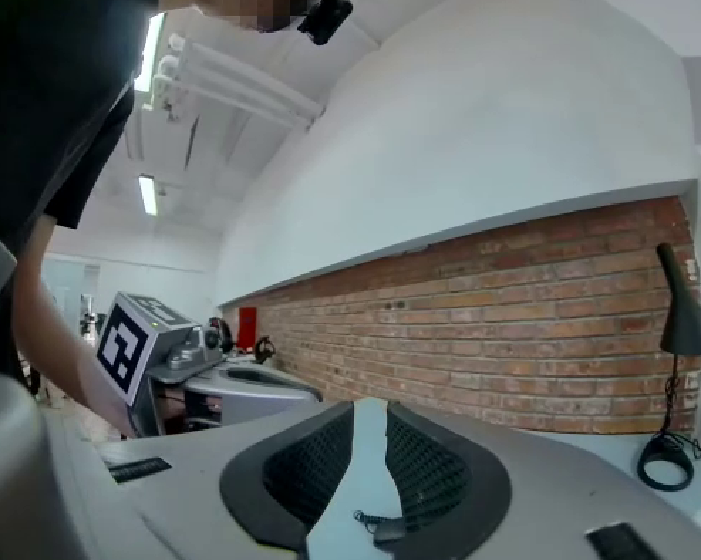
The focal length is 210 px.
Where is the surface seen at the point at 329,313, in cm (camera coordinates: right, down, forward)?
(-12.9, 19.8, 126.7)

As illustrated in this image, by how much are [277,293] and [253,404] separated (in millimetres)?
1857

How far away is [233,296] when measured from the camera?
2.700 meters

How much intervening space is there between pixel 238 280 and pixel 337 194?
2.054 metres

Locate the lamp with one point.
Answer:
(684,341)

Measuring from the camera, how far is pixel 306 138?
1.585 meters

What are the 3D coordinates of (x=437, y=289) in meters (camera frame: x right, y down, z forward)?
(0.327, 0.033, 0.769)

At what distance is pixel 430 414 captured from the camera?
83 mm

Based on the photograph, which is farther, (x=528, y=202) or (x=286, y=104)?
(x=286, y=104)

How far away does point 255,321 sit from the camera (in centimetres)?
230.7

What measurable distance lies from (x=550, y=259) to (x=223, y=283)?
397.0cm

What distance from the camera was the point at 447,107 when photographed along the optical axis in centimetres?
65.6

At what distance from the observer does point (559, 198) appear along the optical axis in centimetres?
38.2

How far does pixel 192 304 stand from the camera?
3.659 m

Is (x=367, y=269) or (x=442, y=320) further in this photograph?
(x=367, y=269)

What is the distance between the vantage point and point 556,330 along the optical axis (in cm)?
44.6

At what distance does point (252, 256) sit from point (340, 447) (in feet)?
7.737

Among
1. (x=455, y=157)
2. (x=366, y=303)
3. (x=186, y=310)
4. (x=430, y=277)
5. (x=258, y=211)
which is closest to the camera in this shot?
(x=455, y=157)
